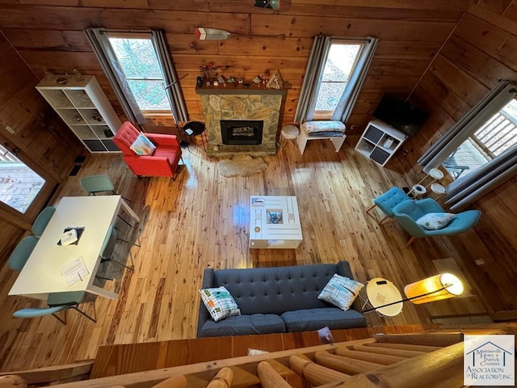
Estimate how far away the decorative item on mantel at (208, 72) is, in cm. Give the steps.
Edges: (210, 61), (210, 81)
Actual size ≈ 31.1 cm
Size in pixels = 81 − 61 = 20 px
Focal length ≈ 220 px
Depth = focal length × actual size / size in pixels = 220 × 31.1 / 20 = 342.1 cm
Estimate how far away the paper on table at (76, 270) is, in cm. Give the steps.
Edges: (63, 279), (87, 267)
Actual size ≈ 26.9 cm
Size in pixels = √((87 − 63)² + (279 − 267)²) = 27 px
Depth = focal length × actual size / size in pixels = 220 × 26.9 / 27 = 219.2 cm
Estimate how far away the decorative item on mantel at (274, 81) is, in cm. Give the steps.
Edges: (277, 70), (277, 89)
Actual size ≈ 31.0 cm
Size in pixels = 89 − 70 = 19 px
Depth = focal length × actual size / size in pixels = 220 × 31.0 / 19 = 358.9 cm
